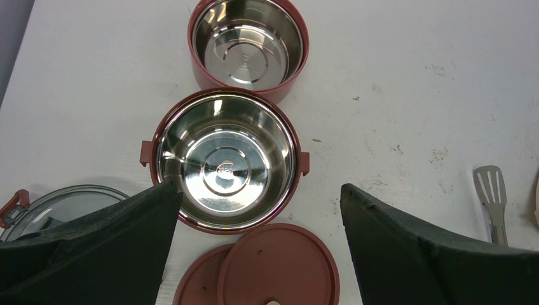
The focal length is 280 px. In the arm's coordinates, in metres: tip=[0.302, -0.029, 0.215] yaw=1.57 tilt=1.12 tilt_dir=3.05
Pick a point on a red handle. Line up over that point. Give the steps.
Red handle: at (21, 197)
Going straight down, the gripper lands at: (235, 205)
Error right in the image ≈ -0.224 m
Error up in the image ≈ 0.002 m
Image right, in the arm's axes = (cos(yaw), sin(yaw)) = (cos(1.57), sin(1.57)) = (0.001, 1.000)
Image up, in the arm's axes = (-sin(yaw), cos(yaw)) = (-1.000, 0.001)
Move = error right × image right + error up × image up = -0.224 × (0.001, 1.000) + 0.002 × (-1.000, 0.001) = (-0.002, -0.224) m
Target = tip + move = (0.302, -0.029) + (-0.002, -0.224) = (0.300, -0.253) m
Distance to move = √((-0.002)² + (-0.224)²) = 0.224 m
Lined up before moving (within 0.02 m)? 0.224 ≥ 0.02, so no
